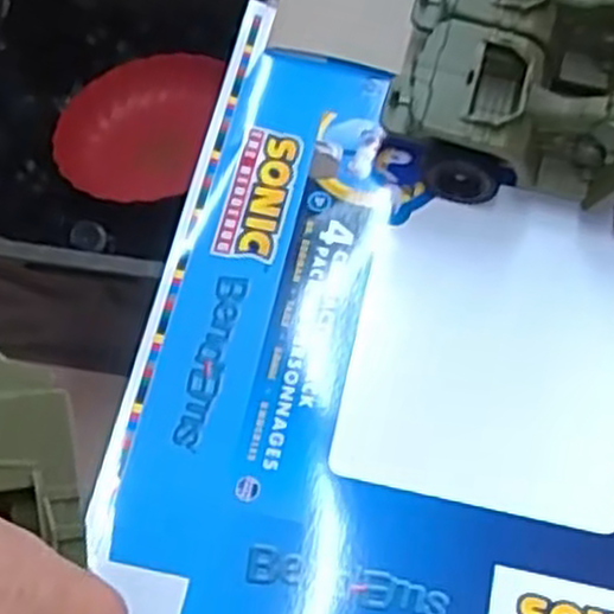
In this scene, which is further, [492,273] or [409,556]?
[492,273]

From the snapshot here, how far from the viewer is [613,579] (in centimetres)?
45.7

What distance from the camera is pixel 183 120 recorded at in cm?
116.6

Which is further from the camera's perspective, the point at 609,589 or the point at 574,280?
the point at 574,280

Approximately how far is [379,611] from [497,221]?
0.230 m

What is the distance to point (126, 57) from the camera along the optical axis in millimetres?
1194

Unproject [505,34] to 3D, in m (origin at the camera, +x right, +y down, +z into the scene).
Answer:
(0.111, -0.152, 0.513)

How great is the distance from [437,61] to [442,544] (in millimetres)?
256

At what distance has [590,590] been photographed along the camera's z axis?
454mm

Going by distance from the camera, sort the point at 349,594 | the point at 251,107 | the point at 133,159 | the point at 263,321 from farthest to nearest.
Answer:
the point at 133,159, the point at 251,107, the point at 263,321, the point at 349,594

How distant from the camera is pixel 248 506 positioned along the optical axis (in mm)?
472

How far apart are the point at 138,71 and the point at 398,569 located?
86.8 cm

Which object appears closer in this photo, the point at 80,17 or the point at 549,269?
the point at 549,269

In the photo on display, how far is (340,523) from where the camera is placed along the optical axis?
46.5 centimetres

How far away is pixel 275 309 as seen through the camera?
1.687ft

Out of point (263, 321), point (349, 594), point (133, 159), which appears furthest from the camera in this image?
point (133, 159)

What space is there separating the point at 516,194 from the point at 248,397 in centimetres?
19.6

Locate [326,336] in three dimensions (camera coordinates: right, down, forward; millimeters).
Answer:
(11, 16, 505)

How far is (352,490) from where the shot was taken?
47.4cm

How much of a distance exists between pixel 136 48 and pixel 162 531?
0.858 m

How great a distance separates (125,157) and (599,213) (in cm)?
77.2

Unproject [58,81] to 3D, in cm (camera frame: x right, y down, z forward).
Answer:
(-31.7, -28.8, 119.1)

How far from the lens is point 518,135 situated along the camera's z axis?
19.36 inches
